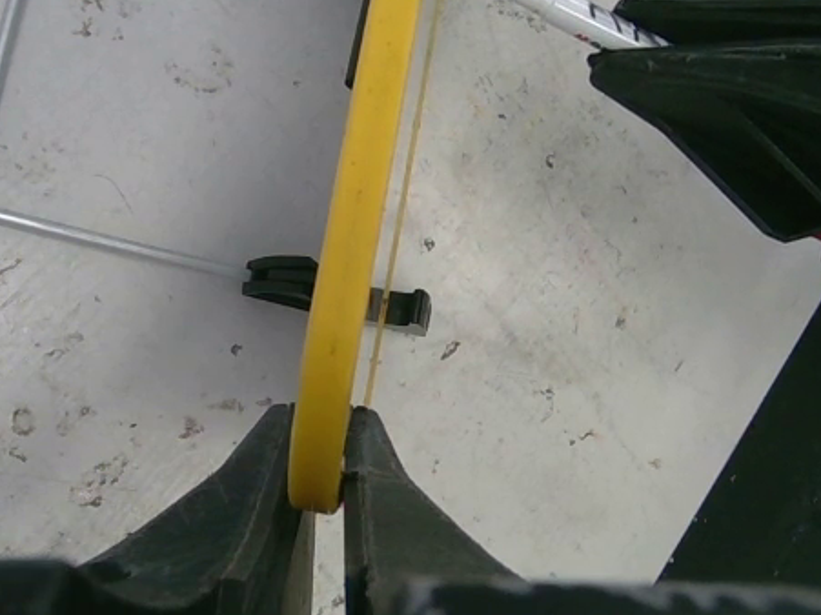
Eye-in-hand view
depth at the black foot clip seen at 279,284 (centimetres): 28.4
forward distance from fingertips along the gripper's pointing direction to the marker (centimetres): 12.3
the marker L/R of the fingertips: right
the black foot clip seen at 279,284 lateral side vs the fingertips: left
